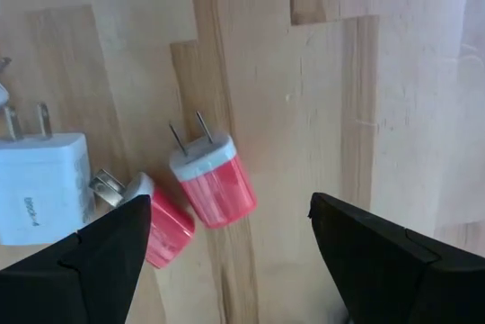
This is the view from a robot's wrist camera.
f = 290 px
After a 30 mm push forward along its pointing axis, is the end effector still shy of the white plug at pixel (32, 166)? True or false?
false

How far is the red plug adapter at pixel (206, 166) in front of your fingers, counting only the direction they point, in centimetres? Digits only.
1.8

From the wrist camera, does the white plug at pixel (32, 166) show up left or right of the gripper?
left

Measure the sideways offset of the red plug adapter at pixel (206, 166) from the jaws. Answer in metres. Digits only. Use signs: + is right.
-0.012

